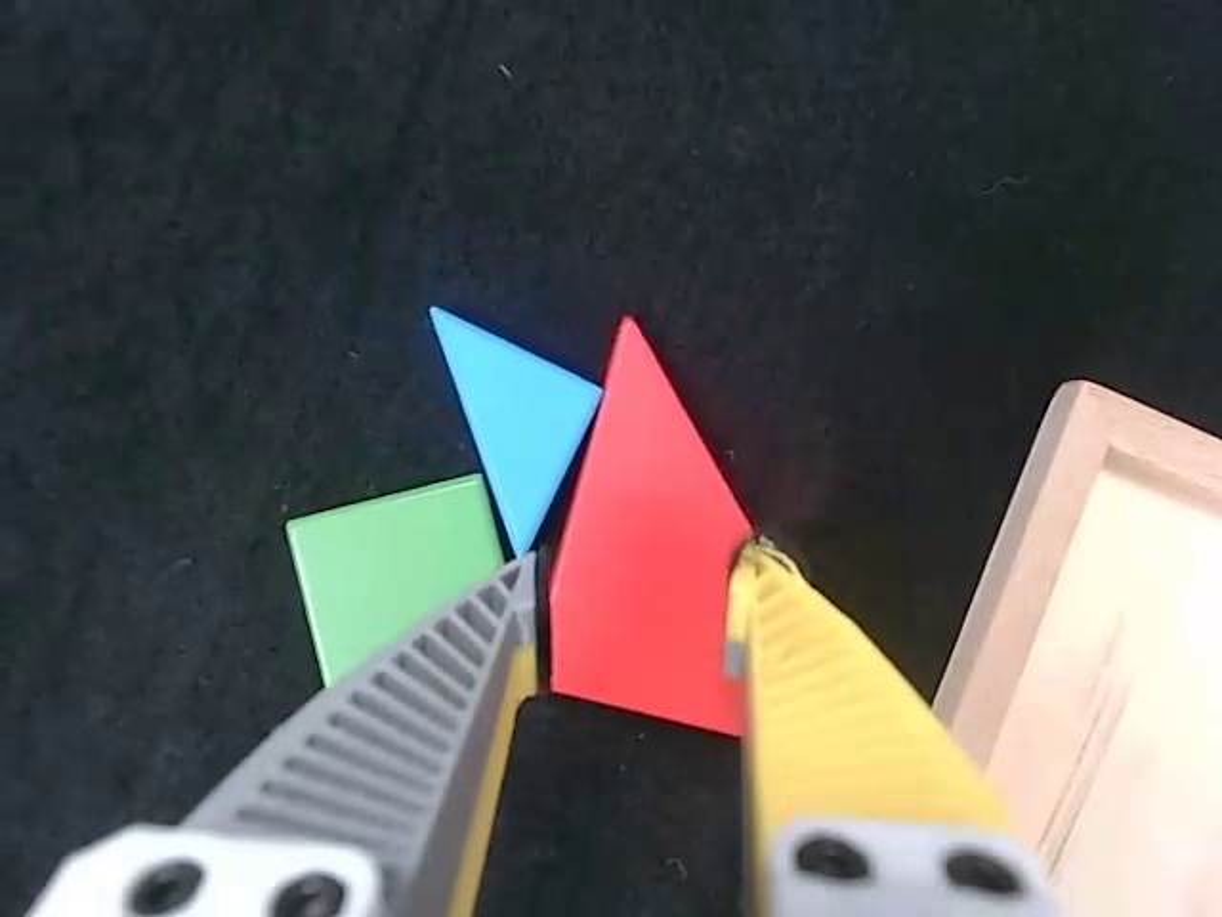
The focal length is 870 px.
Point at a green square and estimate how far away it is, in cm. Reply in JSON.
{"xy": [392, 572], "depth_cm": 15.2}
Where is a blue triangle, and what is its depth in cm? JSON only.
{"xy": [510, 411], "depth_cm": 15.4}
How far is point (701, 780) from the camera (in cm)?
16.4
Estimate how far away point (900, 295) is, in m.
0.17
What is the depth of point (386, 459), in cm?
16.0
